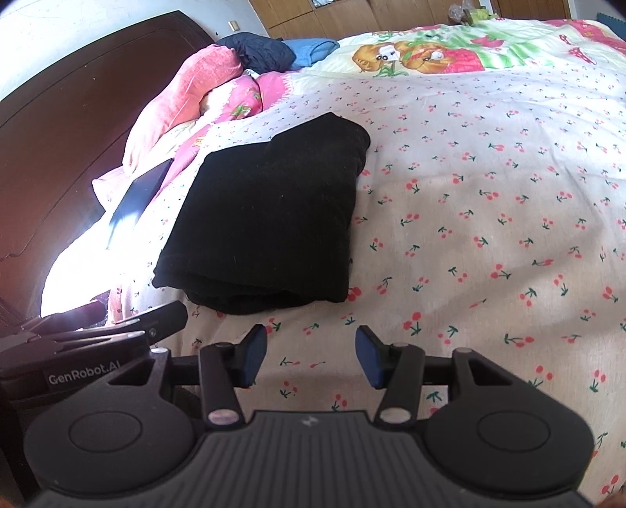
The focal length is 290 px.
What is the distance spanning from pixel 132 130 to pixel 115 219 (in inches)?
9.88

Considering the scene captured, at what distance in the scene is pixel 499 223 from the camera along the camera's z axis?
0.593 ft

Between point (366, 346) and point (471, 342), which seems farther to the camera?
point (471, 342)

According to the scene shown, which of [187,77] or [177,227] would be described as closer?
[177,227]

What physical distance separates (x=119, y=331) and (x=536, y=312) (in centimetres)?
22.9

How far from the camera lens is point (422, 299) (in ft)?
0.58

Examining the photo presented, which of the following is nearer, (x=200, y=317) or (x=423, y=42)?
(x=200, y=317)

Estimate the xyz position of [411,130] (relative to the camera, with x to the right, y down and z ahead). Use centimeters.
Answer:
(11.8, -15.8, 30.5)

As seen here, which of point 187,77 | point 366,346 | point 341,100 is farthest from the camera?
point 187,77

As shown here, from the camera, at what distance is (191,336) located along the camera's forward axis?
0.882 ft

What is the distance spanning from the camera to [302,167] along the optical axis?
24.7cm

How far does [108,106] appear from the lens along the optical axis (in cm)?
67.2

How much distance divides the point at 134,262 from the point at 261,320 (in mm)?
270

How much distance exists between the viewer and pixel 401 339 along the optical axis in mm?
167

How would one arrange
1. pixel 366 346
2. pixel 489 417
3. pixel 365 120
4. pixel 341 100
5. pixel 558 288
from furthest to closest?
pixel 341 100
pixel 365 120
pixel 558 288
pixel 366 346
pixel 489 417

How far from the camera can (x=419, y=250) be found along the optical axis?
20.0cm

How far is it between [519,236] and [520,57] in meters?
0.53

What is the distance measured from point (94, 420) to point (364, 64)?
801 millimetres

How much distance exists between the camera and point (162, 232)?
0.38 m

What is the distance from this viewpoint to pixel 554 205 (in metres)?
0.17

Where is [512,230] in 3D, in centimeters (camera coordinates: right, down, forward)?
(14.5, -2.4, 17.3)

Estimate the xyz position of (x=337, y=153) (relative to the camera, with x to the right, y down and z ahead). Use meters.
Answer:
(0.023, -0.098, 0.247)

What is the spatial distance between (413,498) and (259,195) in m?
0.24
